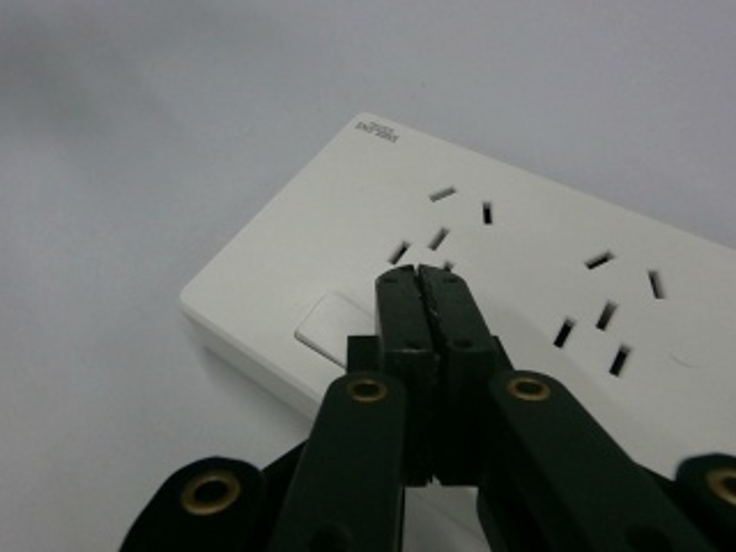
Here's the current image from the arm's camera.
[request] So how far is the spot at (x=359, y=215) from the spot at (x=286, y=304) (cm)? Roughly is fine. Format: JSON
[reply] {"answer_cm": 3}
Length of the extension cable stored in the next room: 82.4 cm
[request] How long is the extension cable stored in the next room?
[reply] 82.4 cm
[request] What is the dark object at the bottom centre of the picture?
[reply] It is the gripper, with its two fingers closed together.
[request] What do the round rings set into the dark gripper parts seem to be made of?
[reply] They seem to be made of a brass-coloured metal.
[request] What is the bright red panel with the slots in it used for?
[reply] The panel is white, not red; it looks like a power outlet.
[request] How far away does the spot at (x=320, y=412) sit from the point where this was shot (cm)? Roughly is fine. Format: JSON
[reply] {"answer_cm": 7}
